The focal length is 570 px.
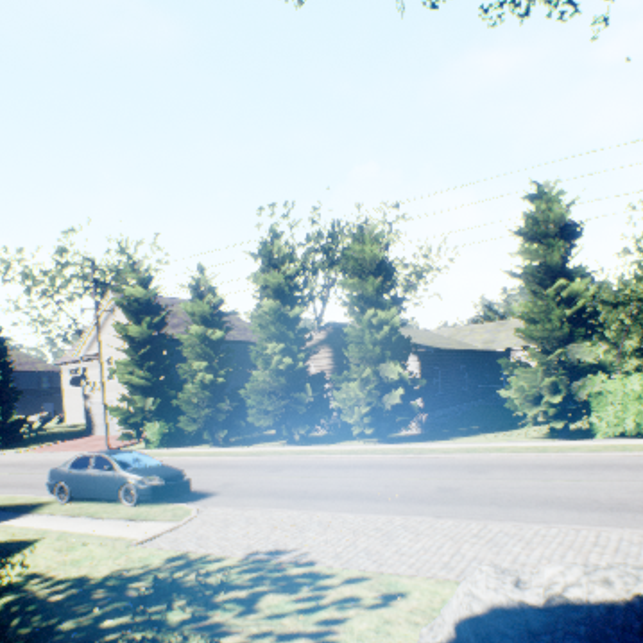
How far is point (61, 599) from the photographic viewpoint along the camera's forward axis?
9335 millimetres

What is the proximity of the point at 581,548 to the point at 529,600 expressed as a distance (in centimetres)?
479

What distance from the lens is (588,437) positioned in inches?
893

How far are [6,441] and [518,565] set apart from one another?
159 ft

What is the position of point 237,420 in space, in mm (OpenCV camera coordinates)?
(-4865, 5893, 33098)

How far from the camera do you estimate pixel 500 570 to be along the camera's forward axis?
565cm

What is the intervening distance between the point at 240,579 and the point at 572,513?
7089 millimetres

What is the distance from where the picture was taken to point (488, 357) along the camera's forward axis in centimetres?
4261

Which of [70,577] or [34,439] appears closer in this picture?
[70,577]

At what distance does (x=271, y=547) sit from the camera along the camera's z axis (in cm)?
1119

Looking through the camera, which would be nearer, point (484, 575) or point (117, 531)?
point (484, 575)

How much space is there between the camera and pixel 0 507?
18.4m

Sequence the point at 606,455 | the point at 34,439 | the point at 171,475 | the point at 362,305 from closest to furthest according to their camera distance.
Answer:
the point at 171,475
the point at 606,455
the point at 362,305
the point at 34,439

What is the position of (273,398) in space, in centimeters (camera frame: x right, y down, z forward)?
(-252, 421, 3006)

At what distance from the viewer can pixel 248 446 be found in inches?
1250

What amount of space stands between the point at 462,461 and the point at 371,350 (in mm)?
8813

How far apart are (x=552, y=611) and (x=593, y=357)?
1912cm

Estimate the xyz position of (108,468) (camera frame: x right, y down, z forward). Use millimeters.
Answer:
(-6331, 4451, 16862)

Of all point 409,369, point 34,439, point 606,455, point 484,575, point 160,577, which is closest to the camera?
point 484,575

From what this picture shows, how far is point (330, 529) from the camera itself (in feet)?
39.2

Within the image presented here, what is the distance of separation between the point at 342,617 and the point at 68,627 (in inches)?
161

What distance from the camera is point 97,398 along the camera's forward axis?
4707 cm

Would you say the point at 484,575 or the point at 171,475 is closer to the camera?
the point at 484,575
